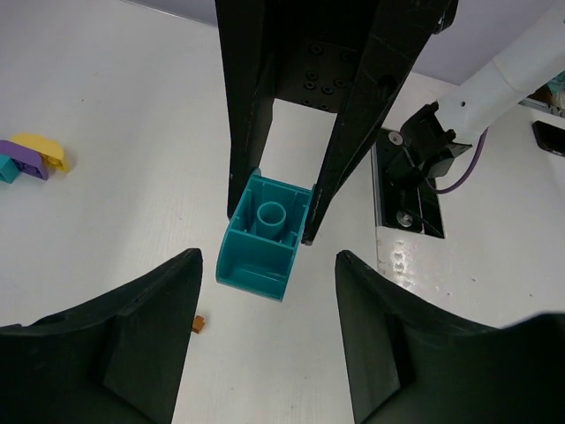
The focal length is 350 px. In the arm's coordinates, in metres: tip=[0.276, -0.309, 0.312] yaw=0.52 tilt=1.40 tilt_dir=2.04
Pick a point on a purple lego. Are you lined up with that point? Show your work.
Purple lego: at (28, 161)
Spot straight below the gripper: (266, 256)
Offset right in the image ≈ -0.226 m
Offset up in the image ≈ 0.191 m
Image right, in the arm's axes = (cos(yaw), sin(yaw)) = (cos(0.52), sin(0.52)) = (0.868, 0.497)
Image up, in the arm's axes = (-sin(yaw), cos(yaw)) = (-0.497, 0.868)
Move = offset right · image right + offset up · image up = -0.226 · (0.868, 0.497) + 0.191 · (-0.497, 0.868) = (-0.291, 0.053) m
Goal = tip + move = (0.276, -0.309) + (-0.291, 0.053) = (-0.015, -0.256) m
Length of the move = √((-0.291)² + 0.053²) = 0.296 m
Lined up (within 0.02 m)? 0.296 ≥ 0.02, so no
